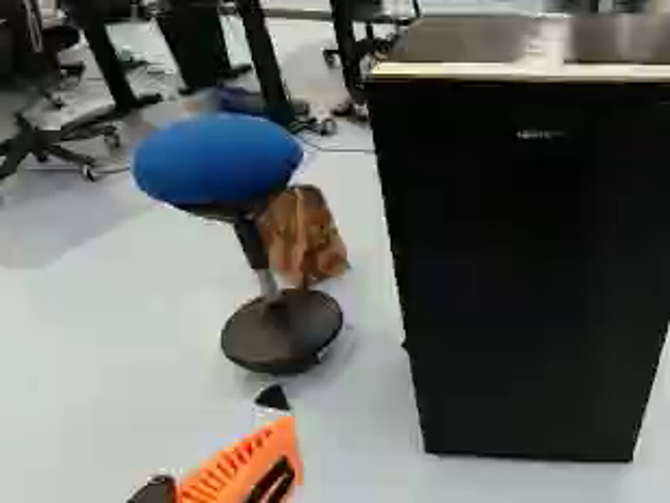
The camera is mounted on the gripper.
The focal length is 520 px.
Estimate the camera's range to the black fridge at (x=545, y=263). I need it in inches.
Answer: 28.8 inches.
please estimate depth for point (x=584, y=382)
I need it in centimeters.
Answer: 83.4 centimeters.
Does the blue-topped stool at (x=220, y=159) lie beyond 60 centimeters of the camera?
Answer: Yes.
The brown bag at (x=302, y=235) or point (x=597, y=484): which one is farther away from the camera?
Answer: The brown bag at (x=302, y=235).
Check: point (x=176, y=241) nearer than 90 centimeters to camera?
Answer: No.
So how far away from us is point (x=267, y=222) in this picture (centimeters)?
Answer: 172.6 centimeters.
